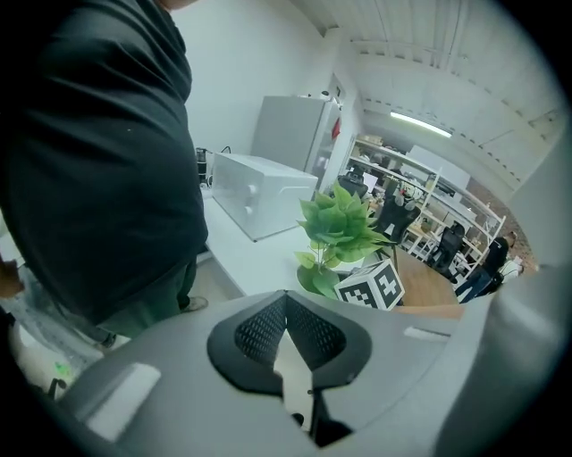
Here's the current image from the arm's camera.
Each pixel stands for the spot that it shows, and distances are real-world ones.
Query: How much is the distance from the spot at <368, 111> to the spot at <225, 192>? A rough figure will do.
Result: about 379 centimetres
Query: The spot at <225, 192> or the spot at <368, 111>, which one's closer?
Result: the spot at <225, 192>
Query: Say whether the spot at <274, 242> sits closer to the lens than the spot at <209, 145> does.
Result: yes
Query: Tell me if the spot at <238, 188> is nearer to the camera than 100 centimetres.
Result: yes
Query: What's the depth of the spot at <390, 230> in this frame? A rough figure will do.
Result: about 158 centimetres
